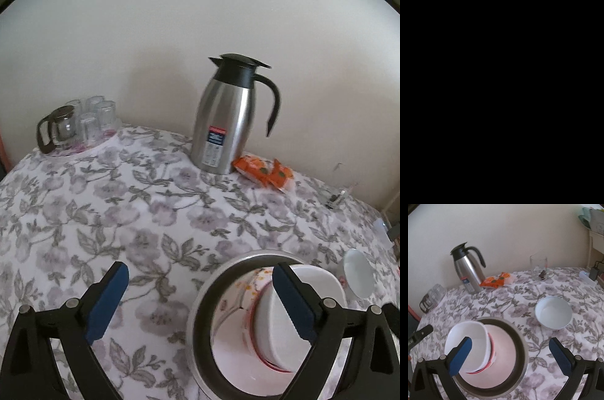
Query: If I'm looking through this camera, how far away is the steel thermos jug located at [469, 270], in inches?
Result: The steel thermos jug located at [469, 270] sits about 16.0 inches away.
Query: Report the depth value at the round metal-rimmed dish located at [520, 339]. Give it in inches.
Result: 8.1 inches.
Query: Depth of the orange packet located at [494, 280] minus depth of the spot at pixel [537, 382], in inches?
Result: My estimate is 11.8 inches.
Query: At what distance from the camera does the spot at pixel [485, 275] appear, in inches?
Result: Roughly 23.5 inches.
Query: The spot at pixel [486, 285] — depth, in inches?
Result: 18.2 inches or so.
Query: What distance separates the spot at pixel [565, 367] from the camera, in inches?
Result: Depth: 2.1 inches.
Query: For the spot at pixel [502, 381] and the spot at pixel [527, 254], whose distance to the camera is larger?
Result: The spot at pixel [527, 254], it's more distant.
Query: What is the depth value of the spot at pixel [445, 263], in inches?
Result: Around 20.6 inches.
